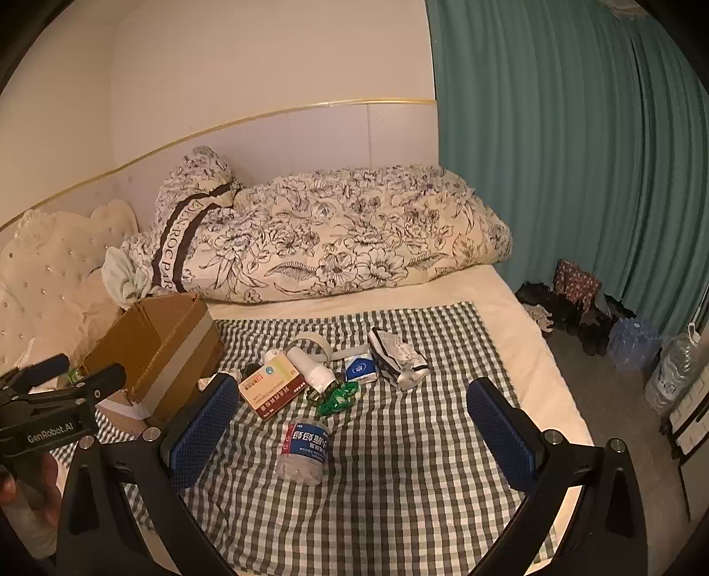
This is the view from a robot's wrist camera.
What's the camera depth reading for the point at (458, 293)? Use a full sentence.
The point at (458, 293) has a depth from the camera of 668 millimeters.
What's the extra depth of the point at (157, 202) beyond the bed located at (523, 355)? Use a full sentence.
In this image, the point at (157, 202) is behind the bed located at (523, 355) by roughly 396 millimeters.
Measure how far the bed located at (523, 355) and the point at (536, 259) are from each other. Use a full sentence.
Between the bed located at (523, 355) and the point at (536, 259), the distance is 1383 millimeters.
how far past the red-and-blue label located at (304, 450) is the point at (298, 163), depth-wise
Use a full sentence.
Taking the red-and-blue label located at (304, 450) as the reference, the point at (298, 163) is farther away by 917 millimeters.
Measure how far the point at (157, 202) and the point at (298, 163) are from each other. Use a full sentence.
The point at (298, 163) lies at a distance from the point at (157, 202) of about 702 millimeters.
